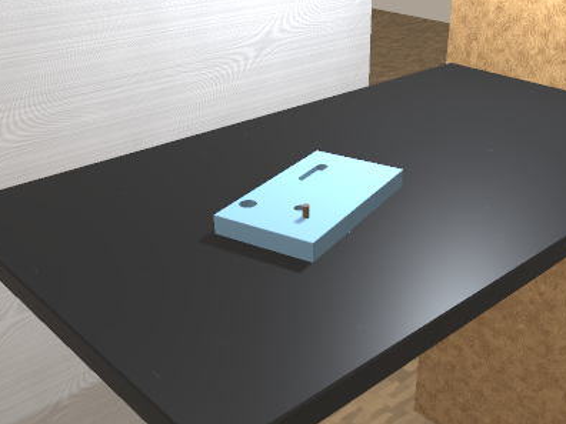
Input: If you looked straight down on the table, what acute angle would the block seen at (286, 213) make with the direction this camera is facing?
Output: 34°
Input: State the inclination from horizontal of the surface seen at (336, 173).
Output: 0°
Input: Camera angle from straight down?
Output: 64°
